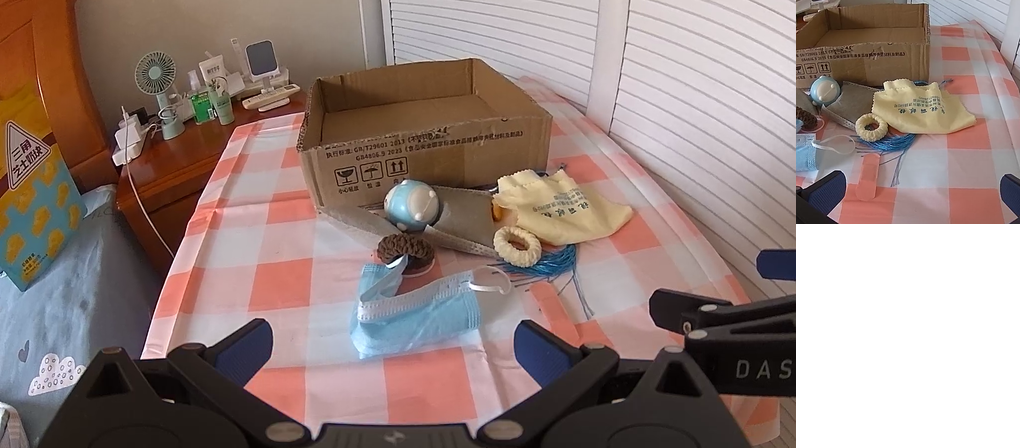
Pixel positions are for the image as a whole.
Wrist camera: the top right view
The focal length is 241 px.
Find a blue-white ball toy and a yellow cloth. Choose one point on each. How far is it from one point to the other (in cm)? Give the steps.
Blue-white ball toy: pixel (825, 88), depth ≈ 31.5 cm
Yellow cloth: pixel (922, 107), depth ≈ 32.0 cm
Difference in the image plane ≈ 13.9 cm
Depth difference = 32.0 - 31.5 = 0.5 cm
Distance = sqrt(difference in the image plane^2 + depth difference^2) = sqrt(13.9^2 + 0.5^2) = 13.9 cm
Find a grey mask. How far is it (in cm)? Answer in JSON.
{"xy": [848, 104], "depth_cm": 32.1}
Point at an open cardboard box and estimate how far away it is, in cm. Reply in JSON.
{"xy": [858, 59], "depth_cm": 33.6}
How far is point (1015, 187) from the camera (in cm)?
11.9
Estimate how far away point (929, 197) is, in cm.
24.0
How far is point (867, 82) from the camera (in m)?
0.365
